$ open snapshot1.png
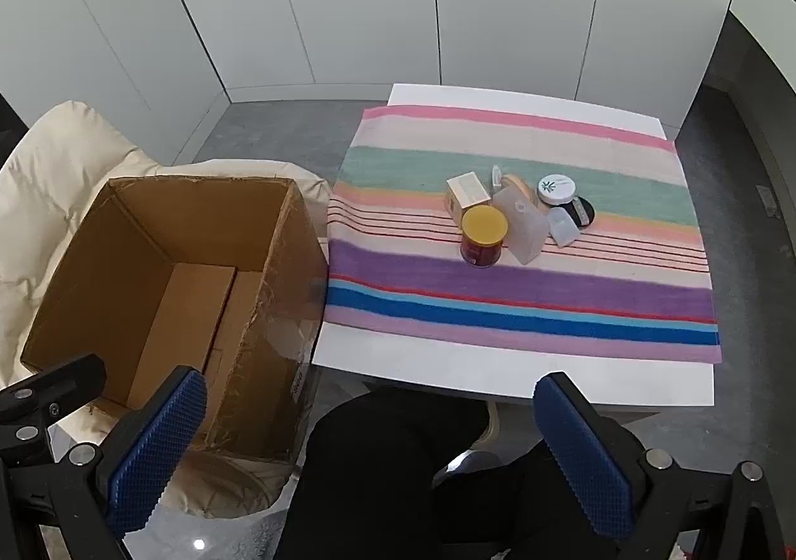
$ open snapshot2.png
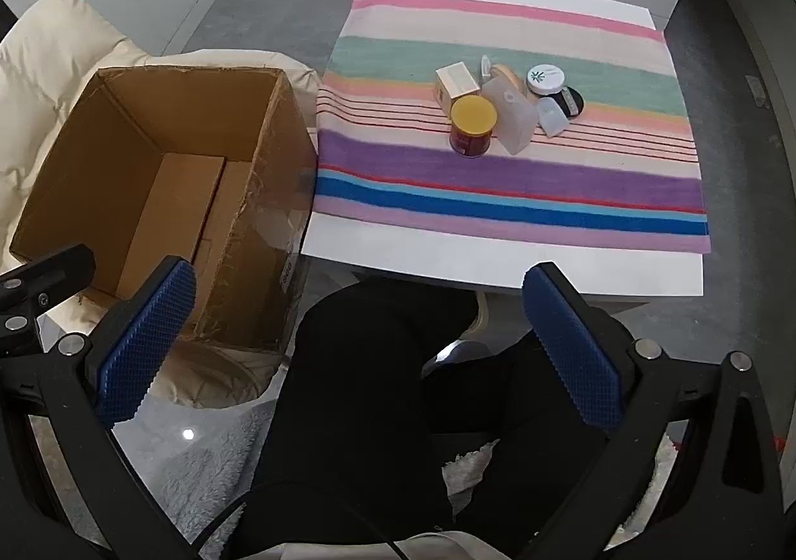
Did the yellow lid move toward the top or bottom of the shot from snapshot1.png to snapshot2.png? top
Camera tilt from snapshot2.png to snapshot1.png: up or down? up
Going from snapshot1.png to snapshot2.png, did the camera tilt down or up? down
